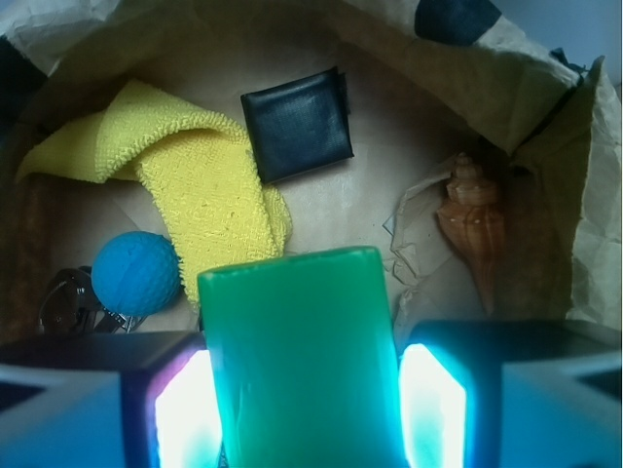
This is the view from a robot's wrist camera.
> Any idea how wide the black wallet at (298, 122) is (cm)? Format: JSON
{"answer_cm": 4.8}
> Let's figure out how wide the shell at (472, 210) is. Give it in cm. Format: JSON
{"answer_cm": 2.8}
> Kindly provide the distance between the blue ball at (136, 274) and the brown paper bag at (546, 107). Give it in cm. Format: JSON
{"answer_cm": 15.3}
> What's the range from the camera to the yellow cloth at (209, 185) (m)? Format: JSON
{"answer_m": 0.147}
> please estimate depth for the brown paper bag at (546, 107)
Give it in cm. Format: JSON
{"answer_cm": 7.8}
